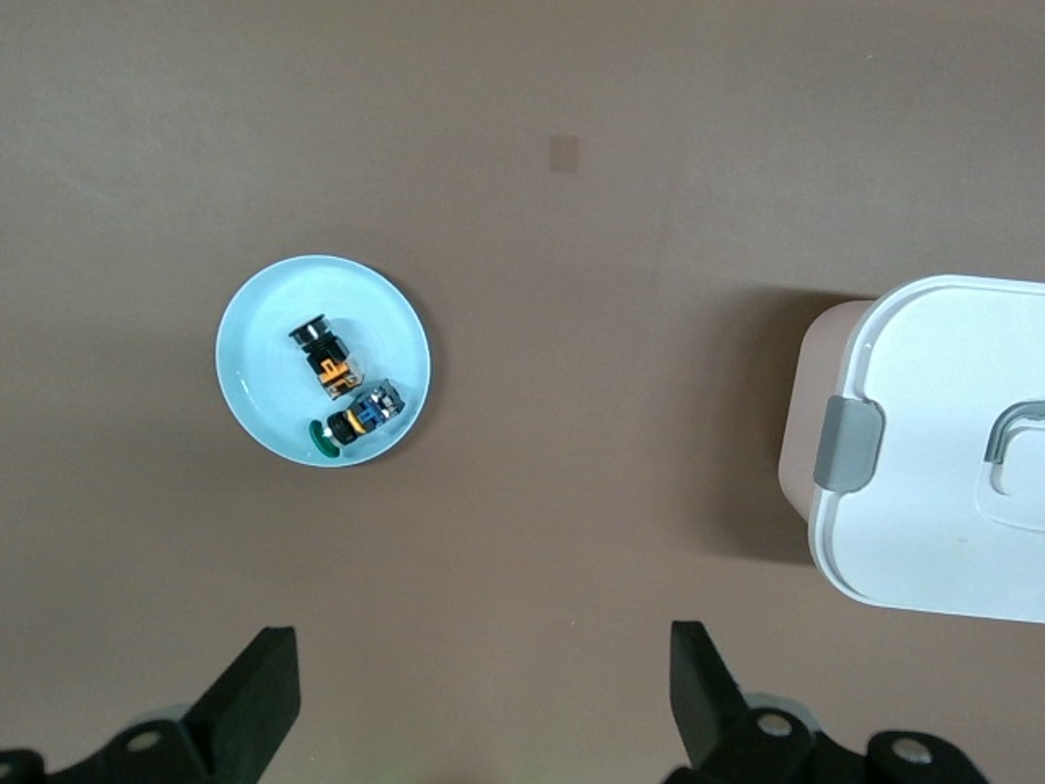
d(the plate at (266, 373), the orange switch at (329, 351)) (inches): 3.2
true width of the plate (inches): 7.4
range to the plate (inches): 22.2
